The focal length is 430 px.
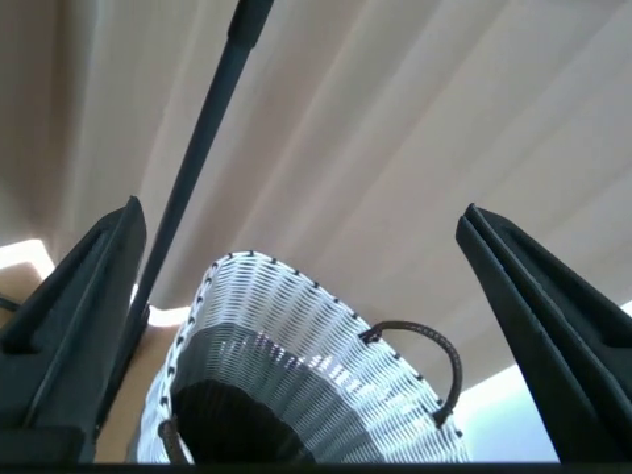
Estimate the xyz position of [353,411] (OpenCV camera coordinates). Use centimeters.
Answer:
(5.5, 26.0, 63.9)

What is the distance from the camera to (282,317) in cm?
66.7

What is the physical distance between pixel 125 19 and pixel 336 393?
610 millimetres

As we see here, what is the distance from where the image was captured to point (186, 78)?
0.598 meters

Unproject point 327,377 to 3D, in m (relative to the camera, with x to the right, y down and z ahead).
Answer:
(0.017, 0.220, 0.669)

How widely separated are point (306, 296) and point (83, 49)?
1.561 ft

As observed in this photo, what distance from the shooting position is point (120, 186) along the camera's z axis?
732mm

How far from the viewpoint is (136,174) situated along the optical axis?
2.365ft

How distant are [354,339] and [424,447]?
6.59 inches

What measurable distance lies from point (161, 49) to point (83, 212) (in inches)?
15.15

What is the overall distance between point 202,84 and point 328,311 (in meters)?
0.380

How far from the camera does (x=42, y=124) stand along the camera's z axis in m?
0.644

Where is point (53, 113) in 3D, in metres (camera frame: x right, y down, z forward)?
(-0.416, -0.196, 0.633)

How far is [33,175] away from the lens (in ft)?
2.355

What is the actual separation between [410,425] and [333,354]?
14.7 centimetres

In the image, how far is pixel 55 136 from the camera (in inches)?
26.02

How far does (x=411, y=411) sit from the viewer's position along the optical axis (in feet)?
1.898

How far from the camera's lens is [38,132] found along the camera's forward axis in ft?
2.148
